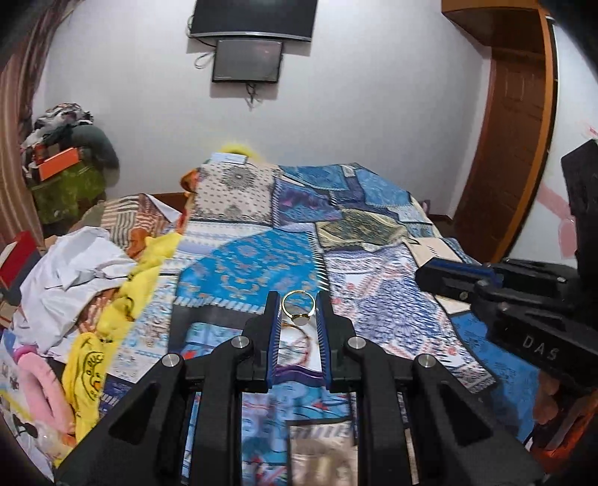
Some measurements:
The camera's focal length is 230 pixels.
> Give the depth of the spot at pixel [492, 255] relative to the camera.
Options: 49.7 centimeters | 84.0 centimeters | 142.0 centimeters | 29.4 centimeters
142.0 centimeters
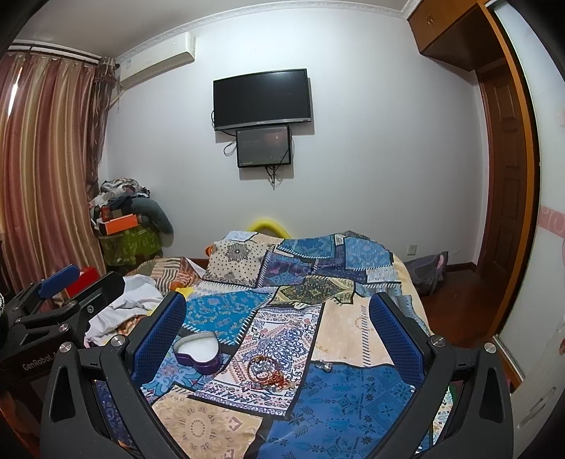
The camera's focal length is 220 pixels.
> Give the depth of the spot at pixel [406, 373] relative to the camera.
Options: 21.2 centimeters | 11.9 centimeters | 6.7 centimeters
6.7 centimeters
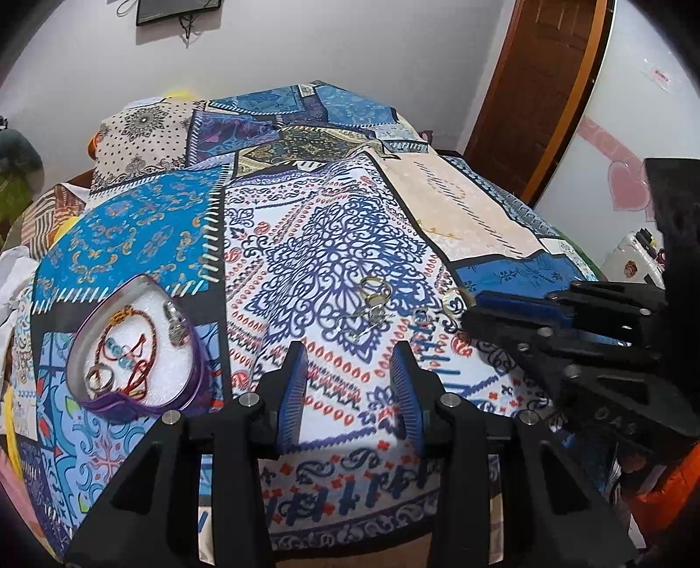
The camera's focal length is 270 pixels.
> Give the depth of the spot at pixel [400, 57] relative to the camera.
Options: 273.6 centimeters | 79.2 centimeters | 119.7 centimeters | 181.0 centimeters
119.7 centimeters
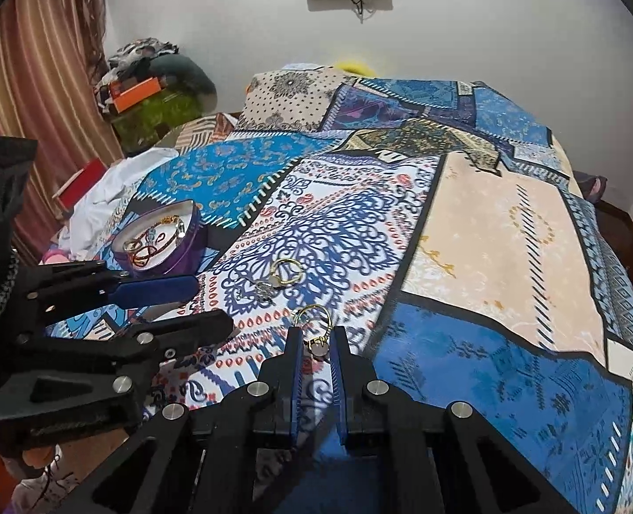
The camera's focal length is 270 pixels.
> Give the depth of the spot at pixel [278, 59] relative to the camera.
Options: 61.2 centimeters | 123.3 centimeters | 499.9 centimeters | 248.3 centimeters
123.3 centimeters
